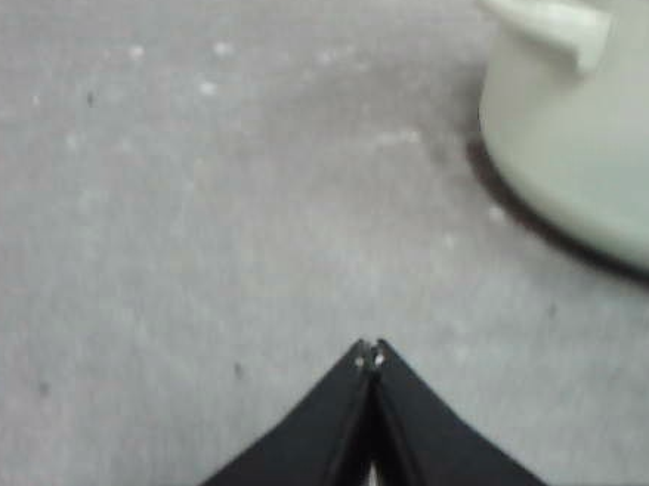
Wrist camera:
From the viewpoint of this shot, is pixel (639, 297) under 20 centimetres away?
no
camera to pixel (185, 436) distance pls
25.3 centimetres
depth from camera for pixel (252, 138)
42.8 centimetres
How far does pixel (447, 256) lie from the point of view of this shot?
34.1 centimetres
